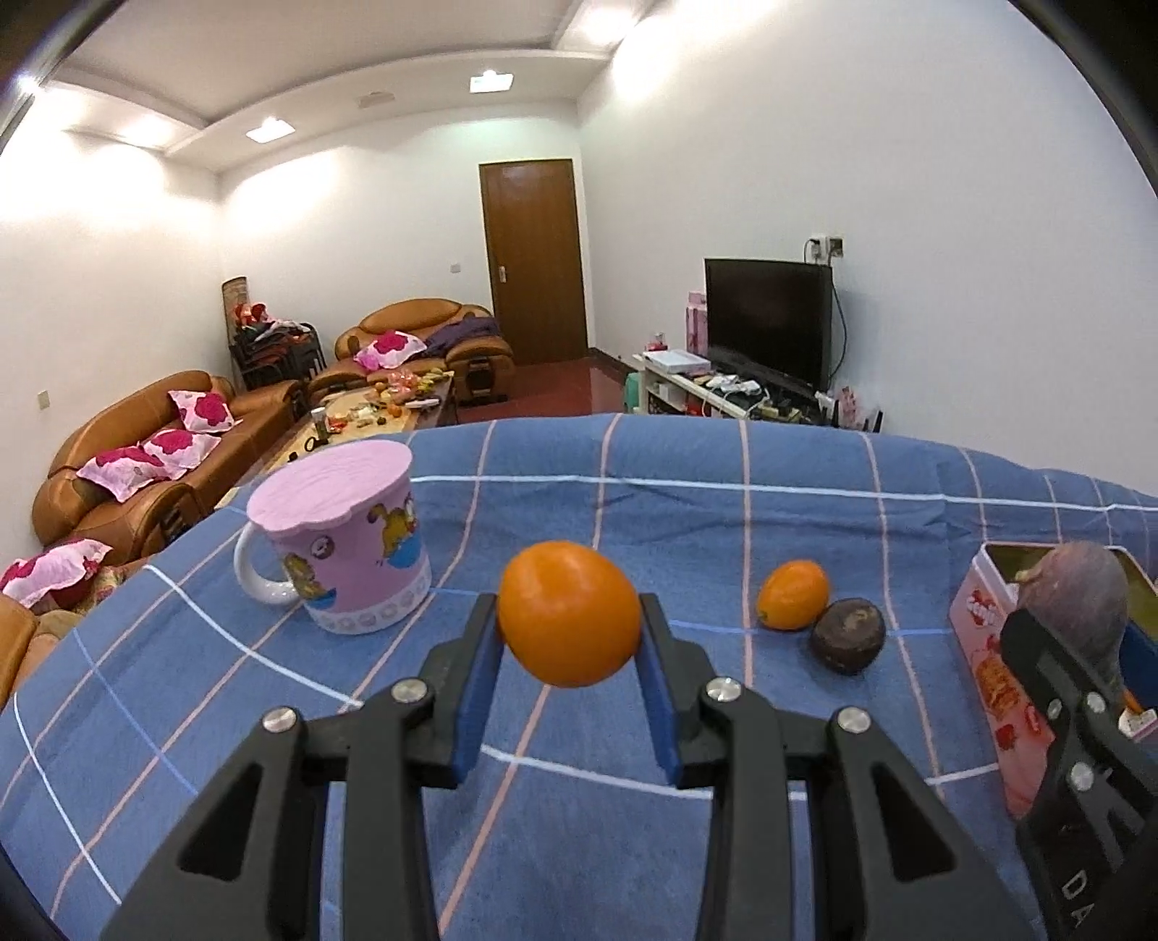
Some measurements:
Is it a mistake to think the pink cartoon cup is larger in real life than the dark round fruit at (x=846, y=641)? No
If I pad the canvas so the pink cartoon cup ends up centred, which side needs the extra padding, left or right? Left
When passing the dark round fruit at (x=846, y=641) over to the pink cartoon cup, does the object travel rightward in the photo? No
If the dark round fruit at (x=846, y=641) and the orange fruit at (x=569, y=609) were packed in a box in reverse order from how the photo shows them, which side would the dark round fruit at (x=846, y=641) be on, left or right? Left
If a claw at its widest opening fit the pink cartoon cup with no room to spare, could it pick up the dark round fruit at (x=846, y=641)? Yes
